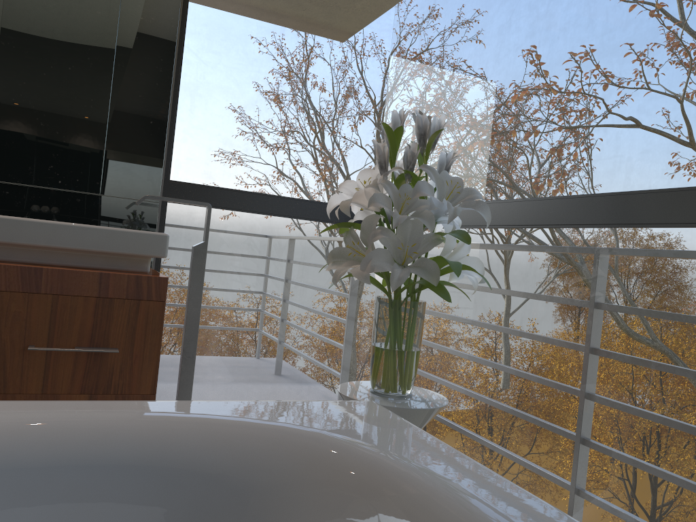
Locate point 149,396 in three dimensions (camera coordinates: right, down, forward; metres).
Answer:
(-0.67, 0.48, 2.04)

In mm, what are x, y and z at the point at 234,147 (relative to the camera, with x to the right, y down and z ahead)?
(-953, -902, 5043)

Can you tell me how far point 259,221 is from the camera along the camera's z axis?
515 cm

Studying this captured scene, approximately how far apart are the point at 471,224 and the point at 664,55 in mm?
2002

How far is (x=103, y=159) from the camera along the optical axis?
236 centimetres

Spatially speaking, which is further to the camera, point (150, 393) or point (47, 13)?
point (47, 13)

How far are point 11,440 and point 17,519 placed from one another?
0.41 ft

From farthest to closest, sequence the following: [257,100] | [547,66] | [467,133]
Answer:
1. [467,133]
2. [257,100]
3. [547,66]

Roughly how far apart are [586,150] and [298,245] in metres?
10.8

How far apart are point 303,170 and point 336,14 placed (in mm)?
4417

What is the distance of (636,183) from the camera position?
10.9 feet

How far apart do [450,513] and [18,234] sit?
165 cm

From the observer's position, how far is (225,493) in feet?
3.46

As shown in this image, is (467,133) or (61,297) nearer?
(61,297)

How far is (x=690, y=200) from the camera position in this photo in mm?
1385

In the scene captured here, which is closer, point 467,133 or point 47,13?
point 47,13

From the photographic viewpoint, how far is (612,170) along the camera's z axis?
3412mm

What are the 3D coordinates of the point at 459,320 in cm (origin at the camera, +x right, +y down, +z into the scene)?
(117, 69, 632)

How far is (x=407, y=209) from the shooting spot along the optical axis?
155cm

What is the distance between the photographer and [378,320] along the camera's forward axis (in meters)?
1.61

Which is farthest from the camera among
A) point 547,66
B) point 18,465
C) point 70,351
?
point 547,66

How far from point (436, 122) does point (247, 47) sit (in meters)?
3.97

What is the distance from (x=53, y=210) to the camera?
2316mm
